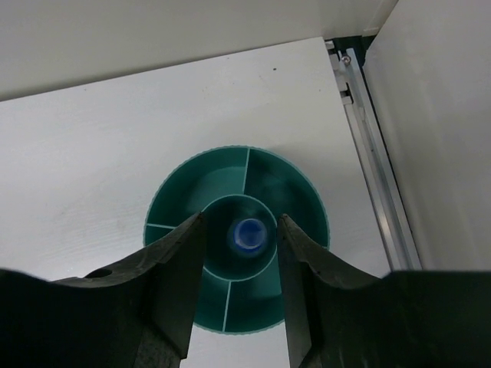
For the fingers to line up with the metal rail @ (380, 161), the hand should shift 17.4 cm right.
The axial distance from the jaws to the metal rail @ (380, 161) is 19.7 cm.
